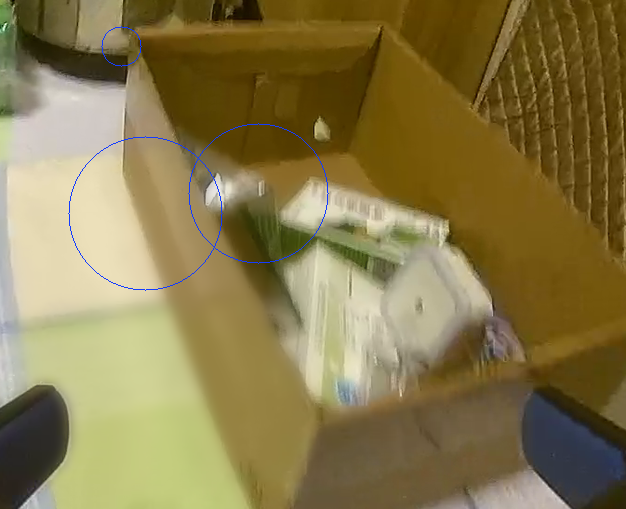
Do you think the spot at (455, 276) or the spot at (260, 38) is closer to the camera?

The spot at (455, 276).

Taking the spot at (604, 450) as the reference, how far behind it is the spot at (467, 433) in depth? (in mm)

214 millimeters.

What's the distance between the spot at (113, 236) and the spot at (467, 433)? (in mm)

295 millimeters.

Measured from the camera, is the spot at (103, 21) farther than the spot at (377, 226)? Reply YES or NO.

YES.

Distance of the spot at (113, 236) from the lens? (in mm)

490 millimeters.

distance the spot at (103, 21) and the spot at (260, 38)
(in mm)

204 millimeters.

